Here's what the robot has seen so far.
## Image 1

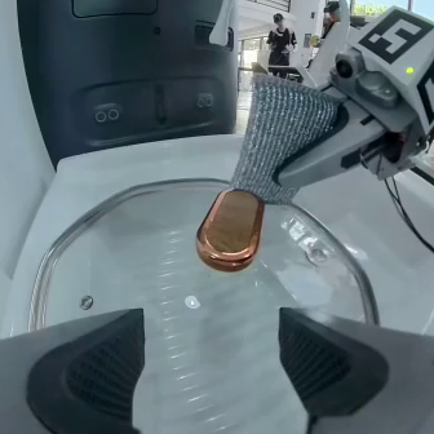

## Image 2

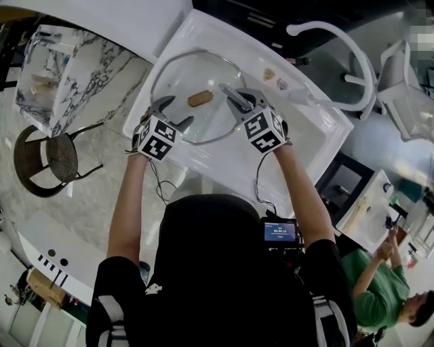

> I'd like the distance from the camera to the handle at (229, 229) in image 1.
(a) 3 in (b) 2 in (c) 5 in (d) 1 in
(c) 5 in
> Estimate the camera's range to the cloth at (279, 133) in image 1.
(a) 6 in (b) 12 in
(a) 6 in
